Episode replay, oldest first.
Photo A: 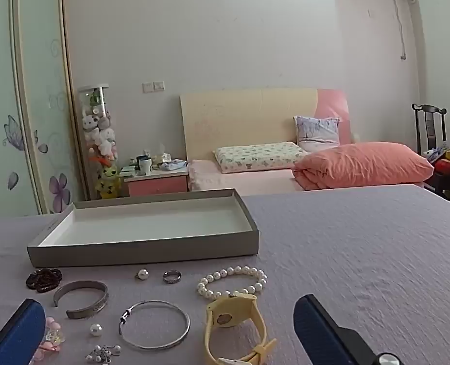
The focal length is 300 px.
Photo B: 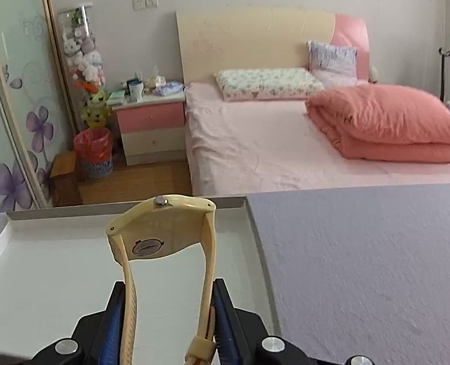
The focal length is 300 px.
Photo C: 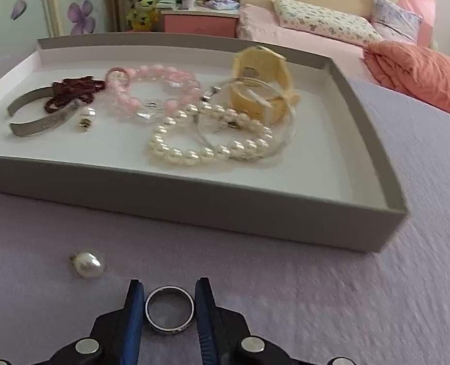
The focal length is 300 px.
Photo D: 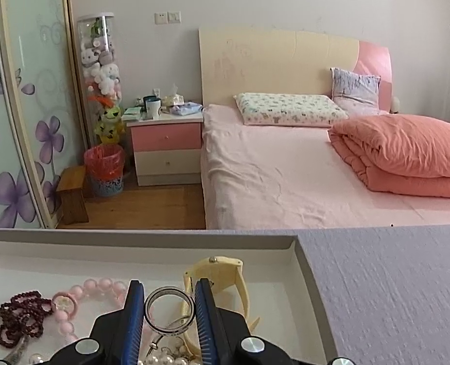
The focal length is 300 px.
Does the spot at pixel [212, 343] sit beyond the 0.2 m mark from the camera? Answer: No.
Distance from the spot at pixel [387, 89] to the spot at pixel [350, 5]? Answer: Straight line: 0.693 m.
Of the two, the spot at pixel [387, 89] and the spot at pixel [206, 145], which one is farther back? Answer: Farther: the spot at pixel [387, 89]
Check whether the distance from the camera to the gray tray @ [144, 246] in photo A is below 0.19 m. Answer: No.
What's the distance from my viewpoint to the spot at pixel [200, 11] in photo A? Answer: About 2.231 m.
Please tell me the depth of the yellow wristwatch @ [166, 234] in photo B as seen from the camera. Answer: Around 0.119 m.
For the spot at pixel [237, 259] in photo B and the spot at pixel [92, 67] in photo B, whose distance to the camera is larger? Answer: It would be the spot at pixel [92, 67] in photo B.
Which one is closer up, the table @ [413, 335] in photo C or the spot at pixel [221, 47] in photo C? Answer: Going with the table @ [413, 335] in photo C.
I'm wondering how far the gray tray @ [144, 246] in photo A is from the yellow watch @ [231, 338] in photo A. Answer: Close to 0.175 m.
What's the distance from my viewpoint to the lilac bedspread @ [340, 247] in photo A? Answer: It's roughly 0.396 m from the lens.
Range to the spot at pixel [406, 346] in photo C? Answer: The depth is 0.115 m.
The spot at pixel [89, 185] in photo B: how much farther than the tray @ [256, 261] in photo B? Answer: Looks like 1.553 m.
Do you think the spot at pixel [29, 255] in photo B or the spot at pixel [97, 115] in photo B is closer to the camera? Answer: Should be the spot at pixel [29, 255] in photo B.
